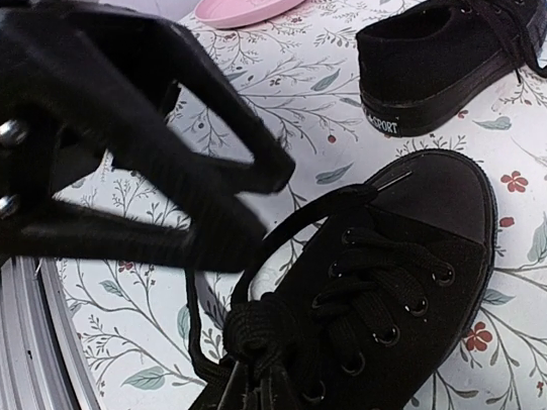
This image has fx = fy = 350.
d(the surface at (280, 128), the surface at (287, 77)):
71 mm
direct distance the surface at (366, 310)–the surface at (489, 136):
159 mm
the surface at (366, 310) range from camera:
115 mm
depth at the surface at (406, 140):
217 mm
